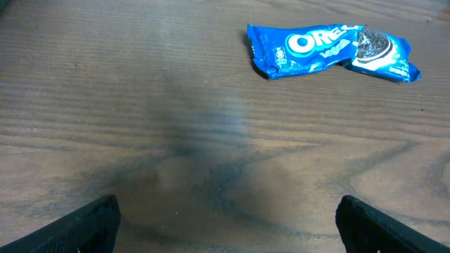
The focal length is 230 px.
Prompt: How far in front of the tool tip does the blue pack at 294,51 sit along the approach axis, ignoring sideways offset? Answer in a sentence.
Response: Along where the gripper points, the separation between its tips and the blue pack at 294,51 is 6.1in.

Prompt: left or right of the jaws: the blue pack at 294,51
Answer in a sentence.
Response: Aligning the TCP with the blue pack at 294,51 requires a shift to the right.

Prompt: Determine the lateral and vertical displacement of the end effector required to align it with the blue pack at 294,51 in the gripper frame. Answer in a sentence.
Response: In the tool frame, pointing the fingers straight at the blue pack at 294,51 calls for a shift of 2.5in to the right and 1.6in up.

